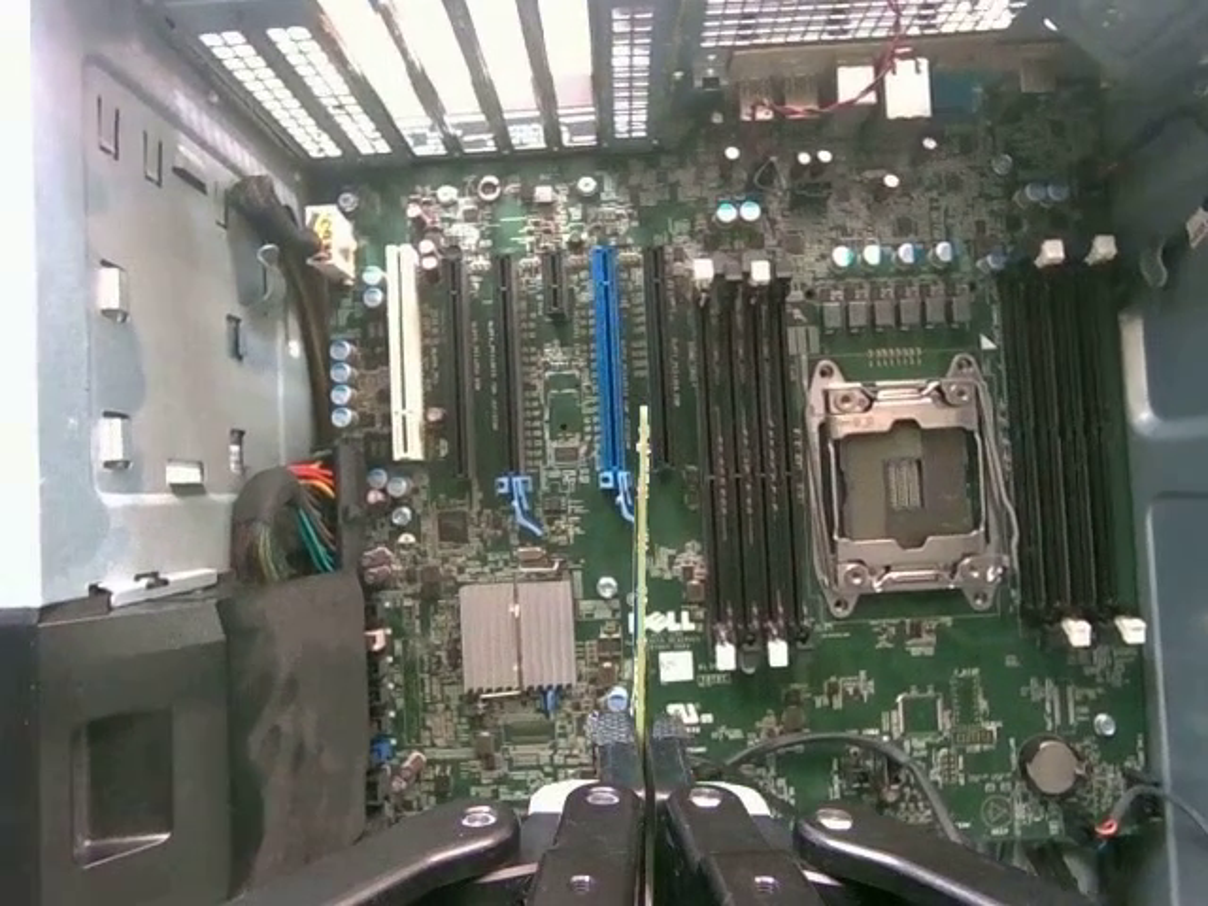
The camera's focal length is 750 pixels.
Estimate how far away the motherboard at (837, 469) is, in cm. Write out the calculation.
Actual size ≈ 30.4 cm
Opposite edges: (368, 505), (1122, 448)
Size in pixels = √((1122 − 368)² + (505 − 448)²) = 756 px
Depth = focal length × actual size ÷ size in pixels = 750 × 30.4 ÷ 756 = 30.2 cm
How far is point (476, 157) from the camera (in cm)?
30.7
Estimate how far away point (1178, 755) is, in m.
0.281
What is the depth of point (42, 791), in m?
0.156
